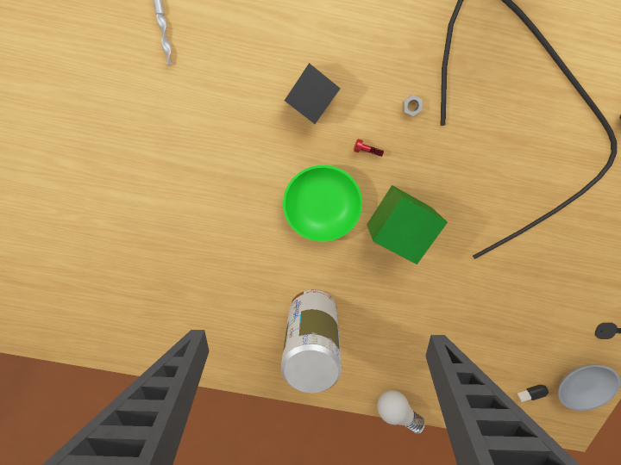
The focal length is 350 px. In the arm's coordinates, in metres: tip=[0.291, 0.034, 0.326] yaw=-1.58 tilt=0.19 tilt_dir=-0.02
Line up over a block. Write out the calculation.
Block: pixel (311, 94)
Where the gripper would land: (318, 171)
Gap right in the picture: about -0.009 m
Gap up in the picture: about 0.083 m
Picture right, in the arm's axes = (cos(yaw), sin(yaw)) = (cos(-1.58), sin(-1.58)) = (-0.009, -1.000)
Picture up, in the arm's axes = (-sin(yaw), cos(yaw)) = (1.000, -0.009)
Move = gap right * picture right + gap up * picture up = -0.009 * (-0.009, -1.000) + 0.083 * (1.000, -0.009) = (0.083, 0.008) m
Target = tip + move = (0.291, 0.034) + (0.083, 0.008) = (0.374, 0.042) m
Length of the move = sqrt(0.083^2 + 0.008^2) = 0.083 m
Already lined up (within 0.02 m)? 0.083 >= 0.02, so no
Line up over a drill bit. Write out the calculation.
Drill bit: pixel (163, 28)
Where the gripper would land: (318, 171)
Gap right in the picture: about -0.164 m
Gap up in the picture: about 0.145 m
Picture right, in the arm's axes = (cos(yaw), sin(yaw)) = (cos(-1.58), sin(-1.58)) = (-0.009, -1.000)
Picture up, in the arm's axes = (-sin(yaw), cos(yaw)) = (1.000, -0.009)
Move = gap right * picture right + gap up * picture up = -0.164 * (-0.009, -1.000) + 0.145 * (1.000, -0.009) = (0.146, 0.163) m
Target = tip + move = (0.291, 0.034) + (0.146, 0.163) = (0.437, 0.197) m
Length of the move = sqrt(0.146^2 + 0.163^2) = 0.219 m
Already lined up (within 0.02 m)? 0.219 >= 0.02, so no
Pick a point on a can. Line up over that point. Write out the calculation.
Can: pixel (311, 343)
Where the gripper would land: (318, 171)
Gap right in the picture: about -0.004 m
Gap up in the picture: about -0.163 m
Picture right, in the arm's axes = (cos(yaw), sin(yaw)) = (cos(-1.58), sin(-1.58)) = (-0.009, -1.000)
Picture up, in the arm's axes = (-sin(yaw), cos(yaw)) = (1.000, -0.009)
Move = gap right * picture right + gap up * picture up = -0.004 * (-0.009, -1.000) + (-0.163) * (1.000, -0.009) = (-0.163, 0.005) m
Target = tip + move = (0.291, 0.034) + (-0.163, 0.005) = (0.128, 0.039) m
Length of the move = sqrt((-0.163)^2 + 0.005^2) = 0.163 m
Already lined up (within 0.02 m)? 0.163 >= 0.02, so no
